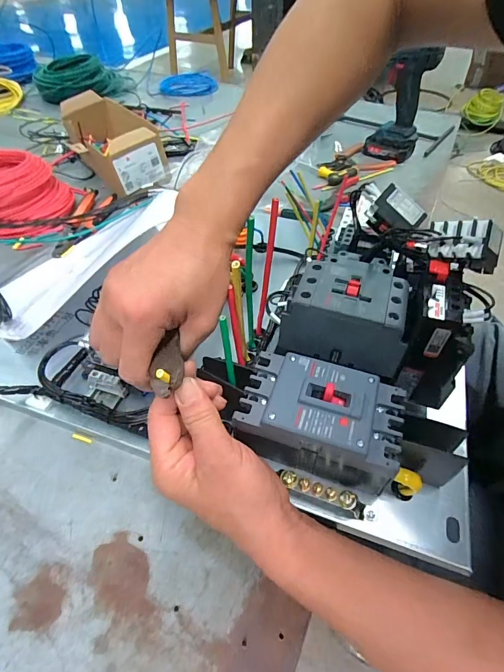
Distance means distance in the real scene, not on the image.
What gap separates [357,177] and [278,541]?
2.161 ft

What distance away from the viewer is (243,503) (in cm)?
25.2

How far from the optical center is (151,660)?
25.3 centimetres

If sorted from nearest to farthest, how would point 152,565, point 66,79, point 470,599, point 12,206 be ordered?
point 470,599
point 152,565
point 12,206
point 66,79

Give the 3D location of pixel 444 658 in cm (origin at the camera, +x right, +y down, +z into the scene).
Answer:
(11.2, 18.9, 21.8)

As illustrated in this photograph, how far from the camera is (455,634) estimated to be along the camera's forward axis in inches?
8.89

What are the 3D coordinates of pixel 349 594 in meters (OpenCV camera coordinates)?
(0.063, 0.166, 0.240)

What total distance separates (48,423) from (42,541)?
11.0 centimetres

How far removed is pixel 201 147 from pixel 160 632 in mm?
654

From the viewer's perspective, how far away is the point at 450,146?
82.6 cm

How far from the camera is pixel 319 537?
10.57 inches

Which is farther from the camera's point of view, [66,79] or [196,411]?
[66,79]

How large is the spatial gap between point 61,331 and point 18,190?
302mm

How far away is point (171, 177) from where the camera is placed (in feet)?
2.199

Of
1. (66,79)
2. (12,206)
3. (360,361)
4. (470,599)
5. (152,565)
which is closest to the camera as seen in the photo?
(470,599)

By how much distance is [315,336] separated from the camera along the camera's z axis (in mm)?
334

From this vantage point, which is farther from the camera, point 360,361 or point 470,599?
point 360,361

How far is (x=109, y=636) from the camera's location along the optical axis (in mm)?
262

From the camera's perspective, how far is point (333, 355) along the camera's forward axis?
34.3 cm

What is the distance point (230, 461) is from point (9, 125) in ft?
3.413

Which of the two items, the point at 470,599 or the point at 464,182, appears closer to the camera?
the point at 470,599

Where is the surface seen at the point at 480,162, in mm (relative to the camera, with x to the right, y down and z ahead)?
(1301, -986, 2121)

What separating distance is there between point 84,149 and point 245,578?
69.6 centimetres
